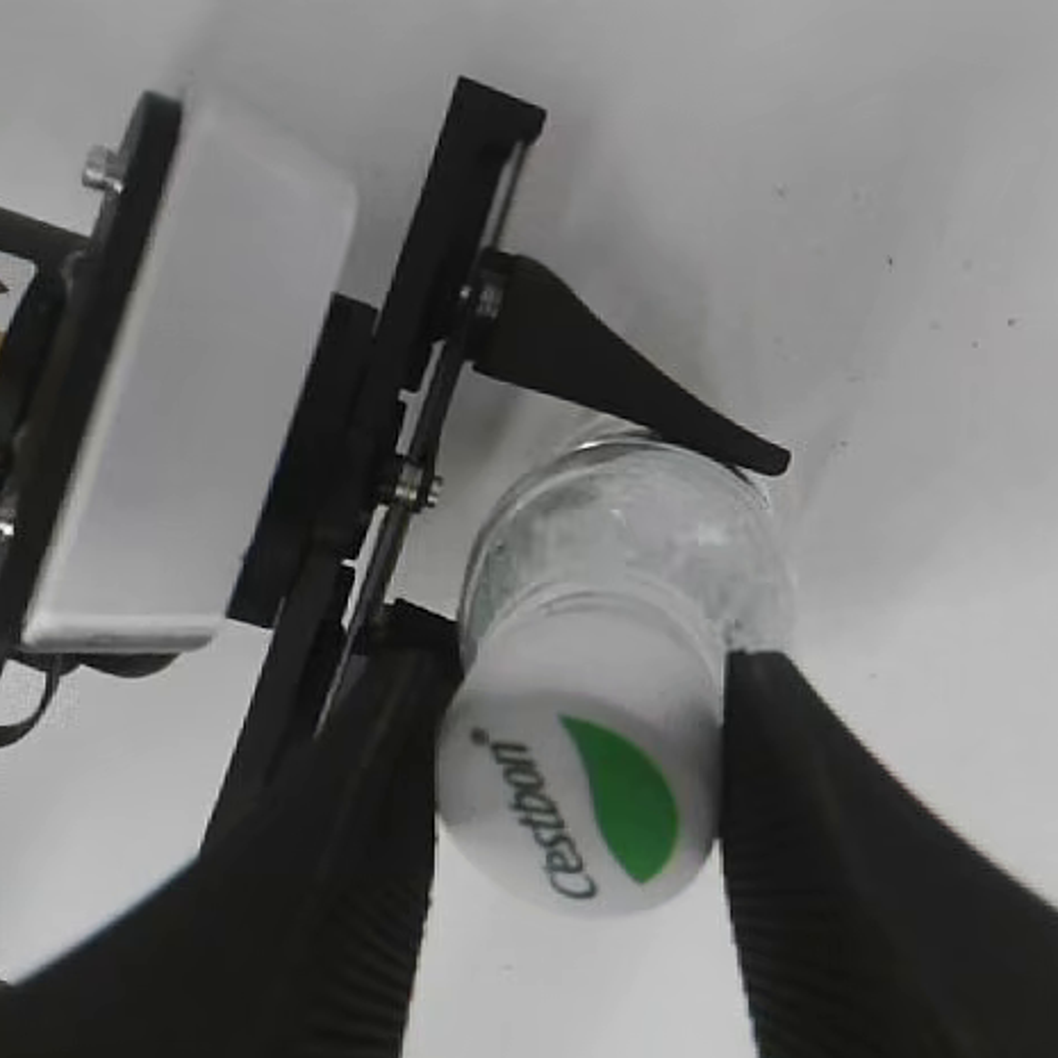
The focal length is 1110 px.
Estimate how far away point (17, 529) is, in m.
0.137
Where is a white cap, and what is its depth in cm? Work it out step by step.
Location: (581, 729)
Edges: (574, 913), (584, 594)
Apparent span = √((584 − 574)² + (913 − 594)²) = 319 px
Physical span ≈ 3.4 cm
Depth = focal length × physical span ÷ apparent span = 1110 × 3.4 ÷ 319 = 11.8 cm
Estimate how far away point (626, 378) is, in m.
0.223
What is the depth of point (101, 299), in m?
0.135
